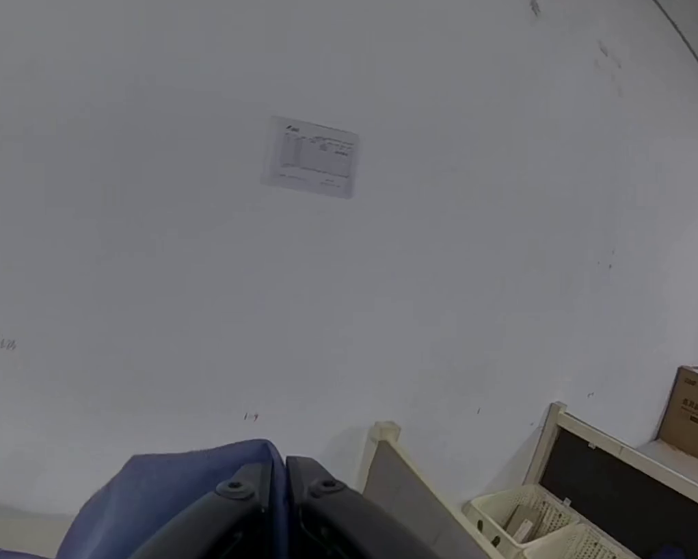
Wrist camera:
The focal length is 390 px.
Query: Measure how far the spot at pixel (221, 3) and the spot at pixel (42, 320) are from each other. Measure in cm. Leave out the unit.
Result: 83.7
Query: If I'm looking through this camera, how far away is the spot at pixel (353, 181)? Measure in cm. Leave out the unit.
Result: 91.1
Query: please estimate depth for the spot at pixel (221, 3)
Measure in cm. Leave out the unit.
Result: 72.5
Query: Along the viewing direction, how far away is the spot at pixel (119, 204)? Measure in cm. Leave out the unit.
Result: 71.2
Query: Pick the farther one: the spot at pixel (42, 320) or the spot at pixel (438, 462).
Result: spot at pixel (438, 462)
